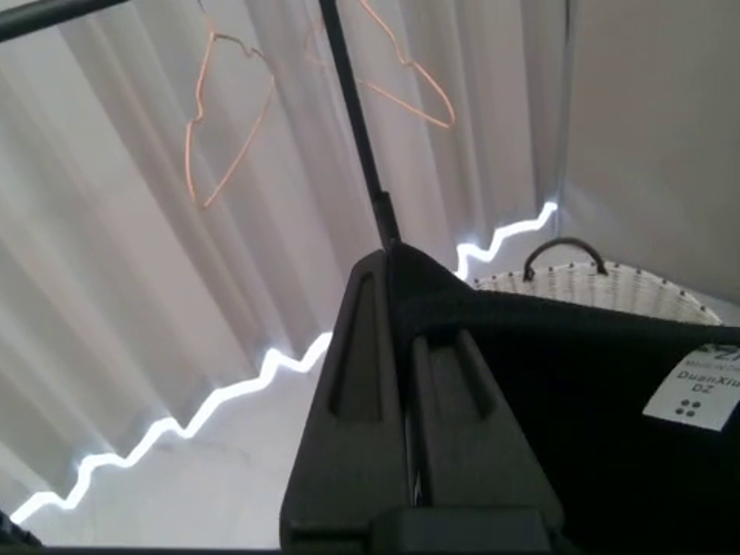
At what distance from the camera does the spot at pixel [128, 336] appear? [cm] 119.8 centimetres
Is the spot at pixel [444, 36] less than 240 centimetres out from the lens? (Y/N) Y
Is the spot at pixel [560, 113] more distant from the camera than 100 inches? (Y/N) N
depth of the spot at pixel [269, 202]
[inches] 48.9 inches
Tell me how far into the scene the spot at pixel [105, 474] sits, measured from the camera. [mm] 1375 millimetres
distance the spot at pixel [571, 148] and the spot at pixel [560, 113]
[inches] 4.8 inches
